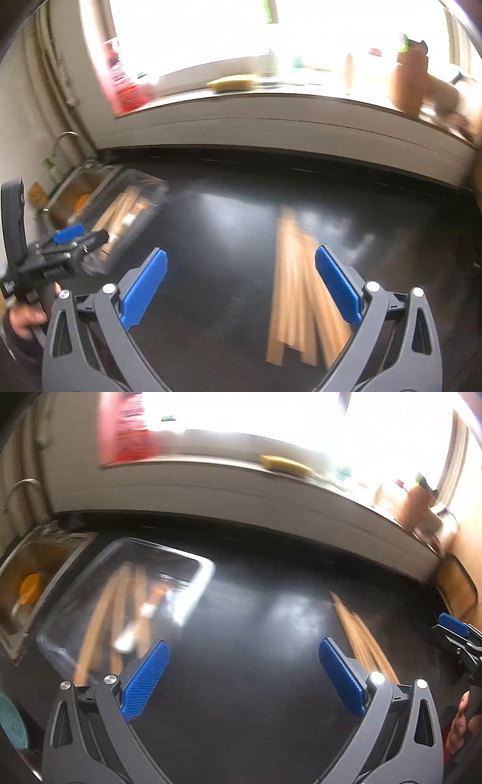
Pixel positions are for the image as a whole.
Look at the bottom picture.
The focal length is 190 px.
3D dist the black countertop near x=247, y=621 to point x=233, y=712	142 mm
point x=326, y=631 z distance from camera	300 mm
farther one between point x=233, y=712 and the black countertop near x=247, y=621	the black countertop near x=247, y=621
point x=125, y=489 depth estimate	355 mm
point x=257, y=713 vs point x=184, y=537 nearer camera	point x=257, y=713
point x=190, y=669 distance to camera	223 mm
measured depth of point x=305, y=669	248 mm
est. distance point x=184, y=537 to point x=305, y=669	371 mm
